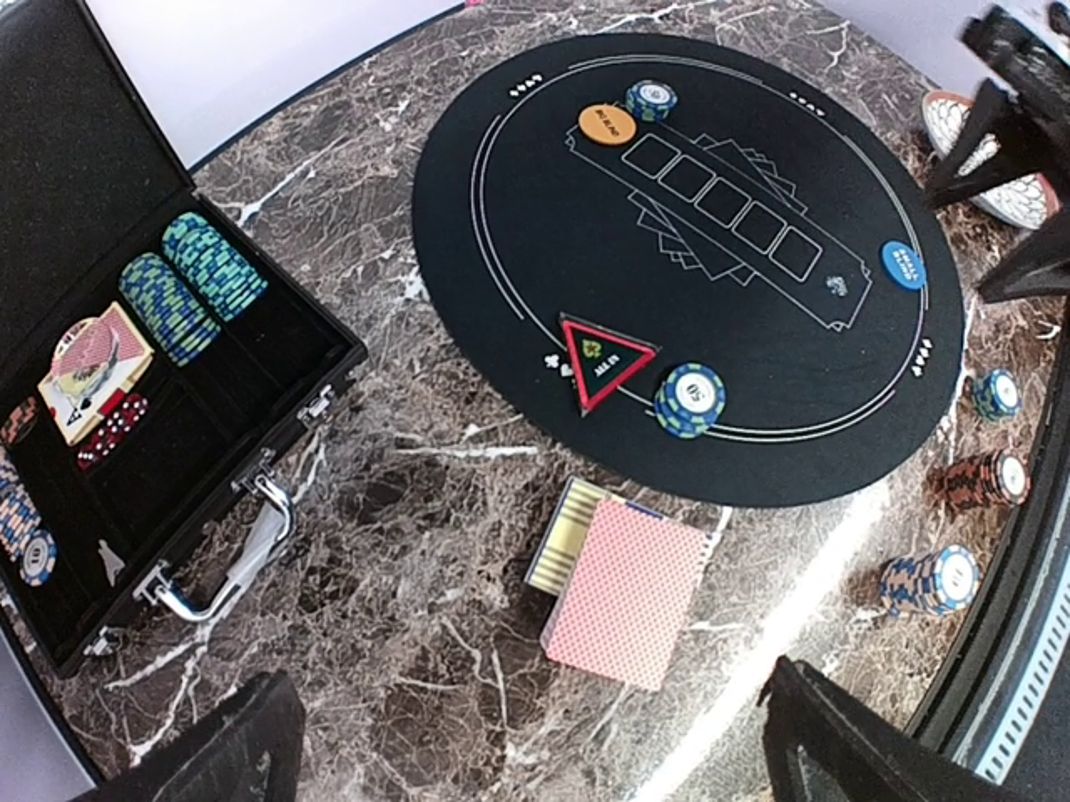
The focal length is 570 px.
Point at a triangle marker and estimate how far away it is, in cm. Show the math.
Location: (607, 358)
Edge pixels: (573, 364), (653, 345)
Size in the image = sqrt((653 - 573)^2 + (364 - 345)^2) = 82 px
Actual size ≈ 5.5 cm
Distance = focal length * actual size / size in the image = 570 * 5.5 / 82 = 38.2 cm
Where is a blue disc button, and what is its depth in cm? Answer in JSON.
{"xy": [905, 266], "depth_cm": 40.6}
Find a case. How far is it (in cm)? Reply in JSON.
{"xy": [94, 182], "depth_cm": 30.9}
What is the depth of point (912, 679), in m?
0.295
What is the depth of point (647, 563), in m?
0.288
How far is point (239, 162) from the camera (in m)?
0.424
